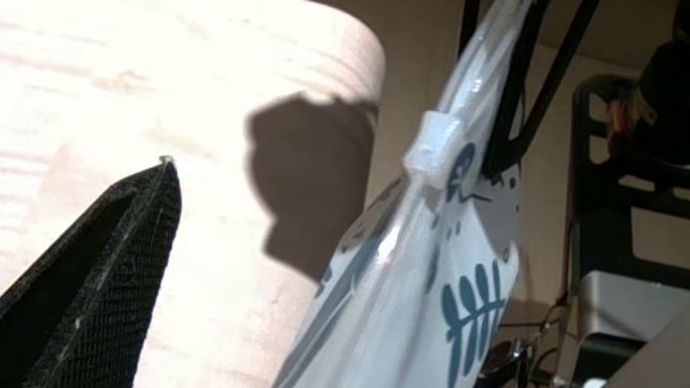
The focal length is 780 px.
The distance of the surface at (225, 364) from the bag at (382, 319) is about 17.3 cm.
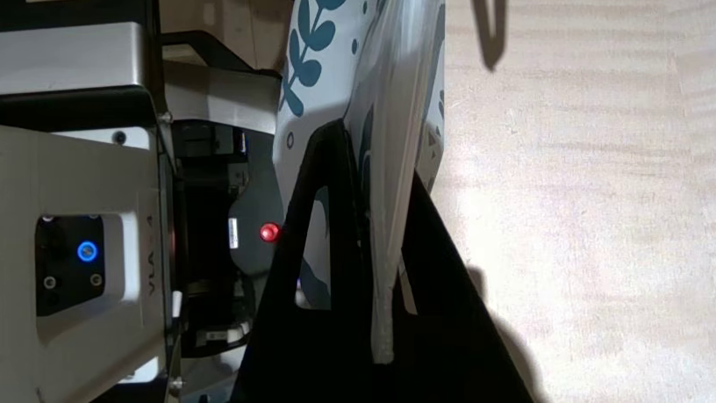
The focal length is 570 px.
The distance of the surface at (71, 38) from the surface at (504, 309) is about 37.9 cm.
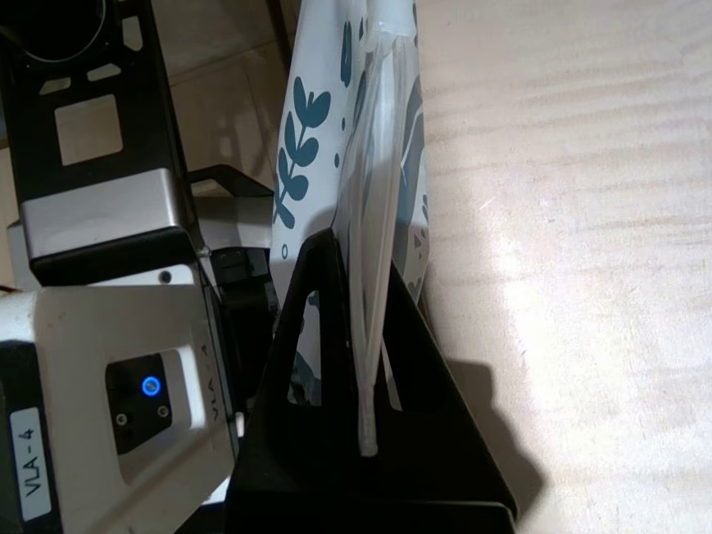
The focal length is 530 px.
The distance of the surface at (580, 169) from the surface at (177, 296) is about 28.1 cm.
